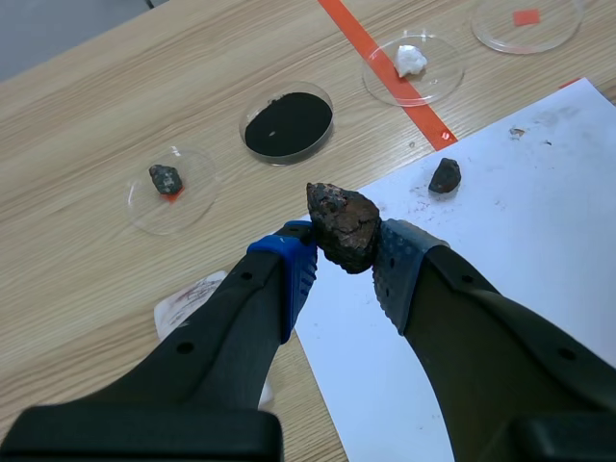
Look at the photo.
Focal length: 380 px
Input: Estimate depth: the rough brown-black mineral chunk.
1: 27.2 centimetres
2: 13.3 centimetres
3: 55.5 centimetres
4: 6.5 centimetres
Output: 2: 13.3 centimetres
Input: What would you say the width of the dark mineral is?
Output: 2.0 centimetres.
Input: Using depth, how far is the rough brown-black mineral chunk at pixel (343,223) from the dark mineral at pixel (444,176)?
1: 17.7 centimetres
2: 80.4 centimetres
3: 37.7 centimetres
4: 171.3 centimetres
Output: 1: 17.7 centimetres
